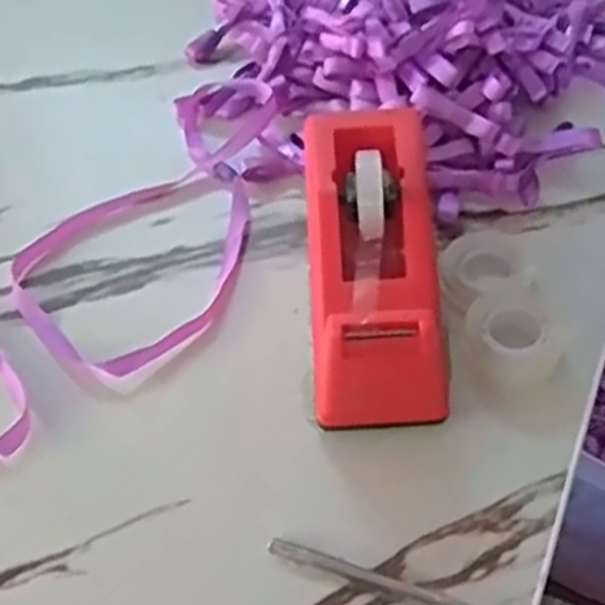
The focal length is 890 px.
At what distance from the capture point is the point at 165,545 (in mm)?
385

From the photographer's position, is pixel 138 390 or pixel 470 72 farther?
pixel 470 72

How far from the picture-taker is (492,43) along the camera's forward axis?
1.739 ft

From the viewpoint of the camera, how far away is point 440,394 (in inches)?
15.70

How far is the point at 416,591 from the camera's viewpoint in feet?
1.171

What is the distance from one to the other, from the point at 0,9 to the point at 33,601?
46.6 cm

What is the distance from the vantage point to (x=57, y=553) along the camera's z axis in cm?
38.5

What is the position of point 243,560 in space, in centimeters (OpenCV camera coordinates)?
(-2.5, 11.0, 37.4)

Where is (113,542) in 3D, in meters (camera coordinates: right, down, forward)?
(-0.083, 0.105, 0.389)

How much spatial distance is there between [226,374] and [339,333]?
0.315 ft

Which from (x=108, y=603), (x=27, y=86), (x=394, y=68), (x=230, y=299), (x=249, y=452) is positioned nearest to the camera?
(x=108, y=603)

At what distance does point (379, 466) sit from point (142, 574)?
11.5 centimetres

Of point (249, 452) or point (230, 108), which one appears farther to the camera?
point (230, 108)

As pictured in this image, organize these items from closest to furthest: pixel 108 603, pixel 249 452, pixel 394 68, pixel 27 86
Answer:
pixel 108 603 < pixel 249 452 < pixel 394 68 < pixel 27 86

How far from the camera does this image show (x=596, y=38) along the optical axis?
1.887 ft

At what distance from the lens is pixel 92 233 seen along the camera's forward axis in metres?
0.508

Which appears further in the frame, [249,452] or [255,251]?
[255,251]

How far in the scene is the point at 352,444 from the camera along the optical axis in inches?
16.19

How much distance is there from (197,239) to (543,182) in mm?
199

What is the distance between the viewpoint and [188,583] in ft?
1.217

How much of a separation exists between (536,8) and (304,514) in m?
0.372

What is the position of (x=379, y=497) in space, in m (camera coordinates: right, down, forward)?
(0.034, 0.087, 0.392)

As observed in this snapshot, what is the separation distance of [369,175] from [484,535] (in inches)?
6.60
